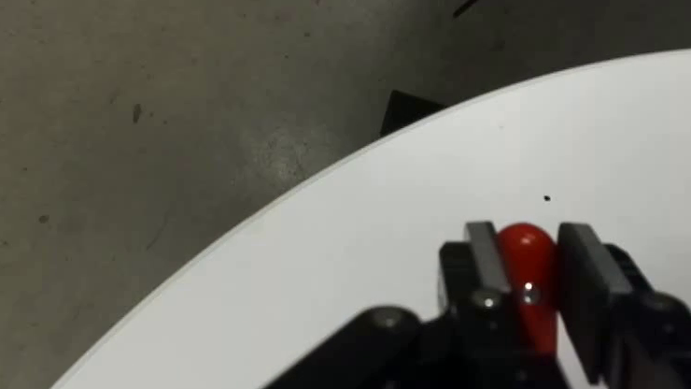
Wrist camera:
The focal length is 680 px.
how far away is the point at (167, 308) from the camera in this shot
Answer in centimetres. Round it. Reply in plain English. From the viewpoint of this photo, the point at (167, 308) is 28cm away.
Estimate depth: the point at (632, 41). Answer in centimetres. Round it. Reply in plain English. The distance between the lens and the point at (632, 41) is 113cm.
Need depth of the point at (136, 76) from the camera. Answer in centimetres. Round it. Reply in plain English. The point at (136, 76) is at a depth of 109cm.
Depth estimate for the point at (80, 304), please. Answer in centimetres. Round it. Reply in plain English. Looking through the camera, the point at (80, 304) is about 102cm away.
